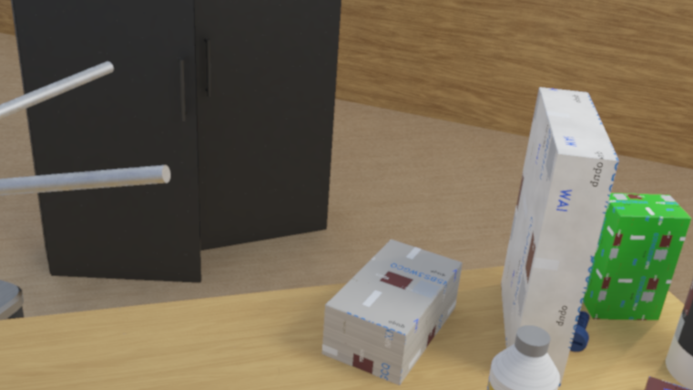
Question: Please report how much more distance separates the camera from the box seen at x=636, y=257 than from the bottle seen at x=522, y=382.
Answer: 22.5 centimeters.

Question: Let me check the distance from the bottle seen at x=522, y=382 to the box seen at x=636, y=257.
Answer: 30.9 centimeters.

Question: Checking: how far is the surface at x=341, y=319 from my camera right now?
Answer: 80.1 centimeters.

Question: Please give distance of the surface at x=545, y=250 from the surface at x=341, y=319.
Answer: 22.7 centimeters.

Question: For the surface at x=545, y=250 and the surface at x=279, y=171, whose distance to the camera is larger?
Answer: The surface at x=279, y=171.

